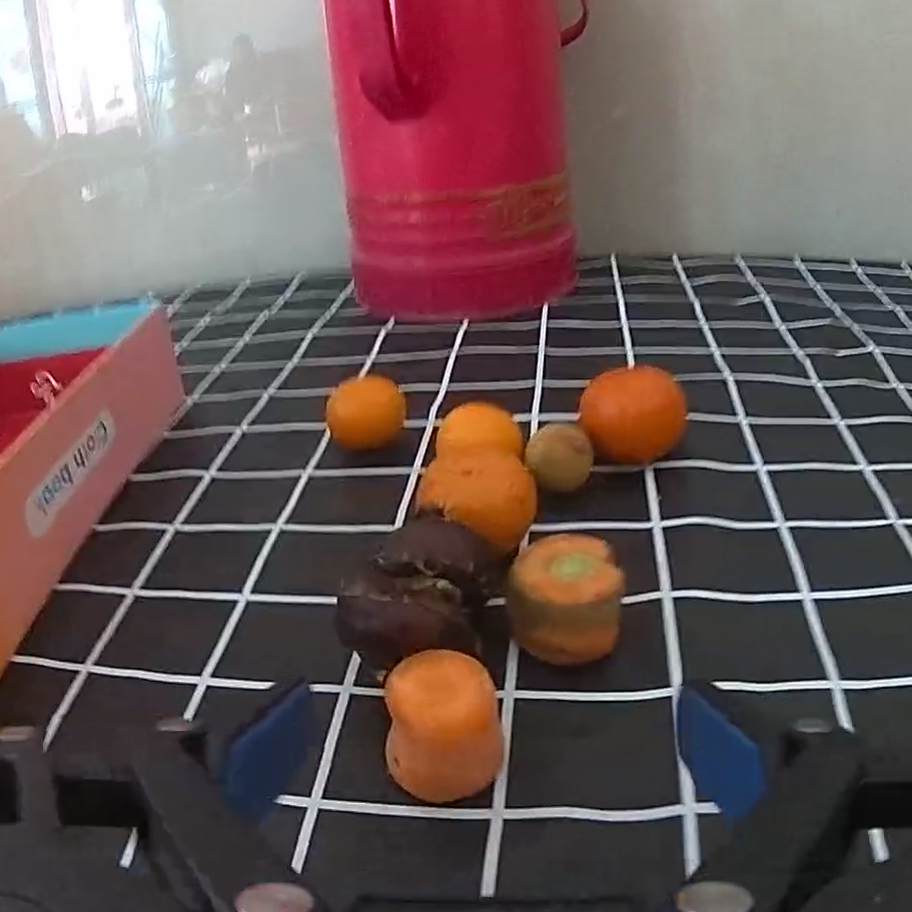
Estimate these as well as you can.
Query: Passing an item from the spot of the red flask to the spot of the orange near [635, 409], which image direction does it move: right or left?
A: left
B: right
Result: B
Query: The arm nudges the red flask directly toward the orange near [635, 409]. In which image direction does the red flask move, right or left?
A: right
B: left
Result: A
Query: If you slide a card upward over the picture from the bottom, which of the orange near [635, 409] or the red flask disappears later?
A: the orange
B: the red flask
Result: B
